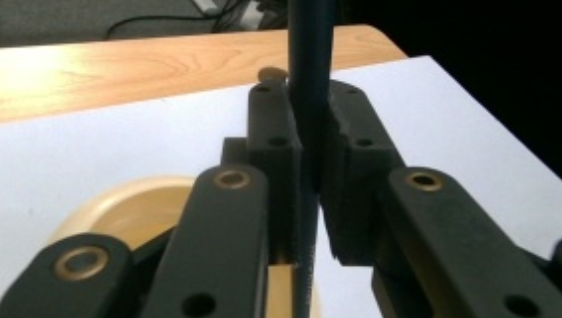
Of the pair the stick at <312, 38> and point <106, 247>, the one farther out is the stick at <312, 38>.
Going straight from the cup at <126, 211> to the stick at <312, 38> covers 10.0 centimeters.
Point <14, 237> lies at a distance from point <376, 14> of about 140.7 centimeters.
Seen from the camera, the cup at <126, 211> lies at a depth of 15.6 centimeters.
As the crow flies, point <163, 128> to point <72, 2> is 136.3 centimeters.
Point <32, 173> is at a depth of 25.5 centimeters.
